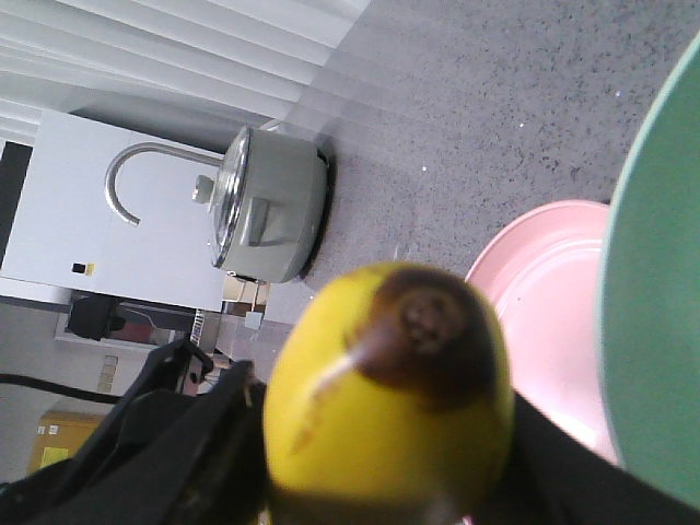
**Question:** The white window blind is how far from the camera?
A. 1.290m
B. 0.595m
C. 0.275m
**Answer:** A

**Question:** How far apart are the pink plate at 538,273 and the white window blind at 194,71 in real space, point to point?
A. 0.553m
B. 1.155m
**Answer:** B

